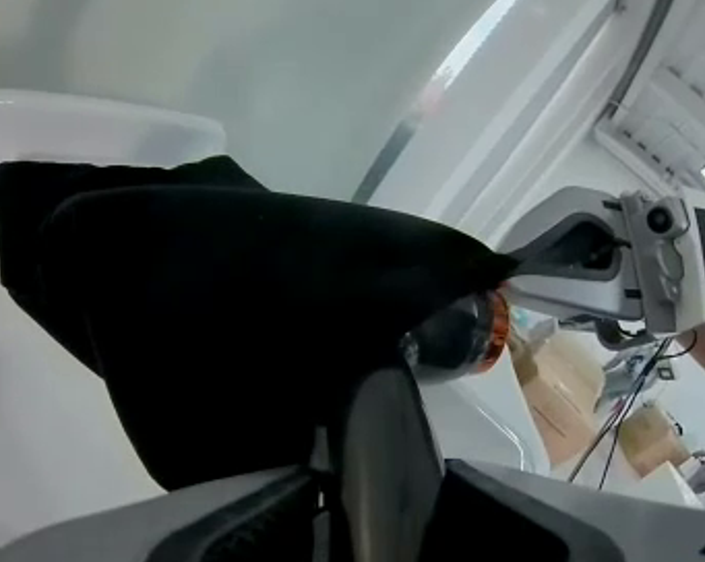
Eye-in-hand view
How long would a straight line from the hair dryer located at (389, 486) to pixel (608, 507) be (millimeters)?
62

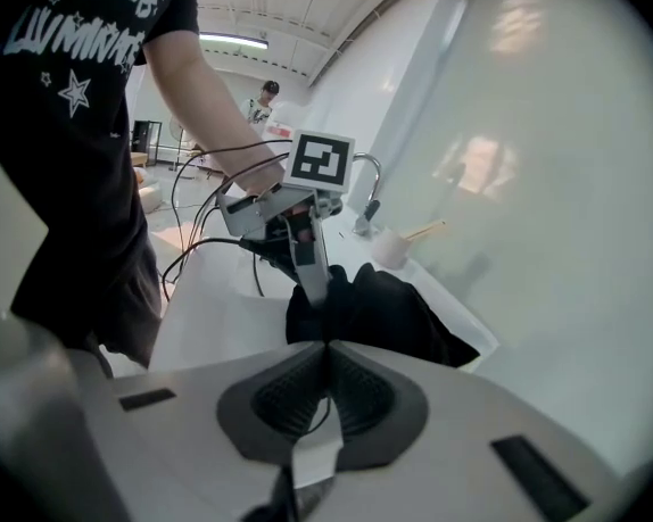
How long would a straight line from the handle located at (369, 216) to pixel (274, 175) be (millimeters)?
383

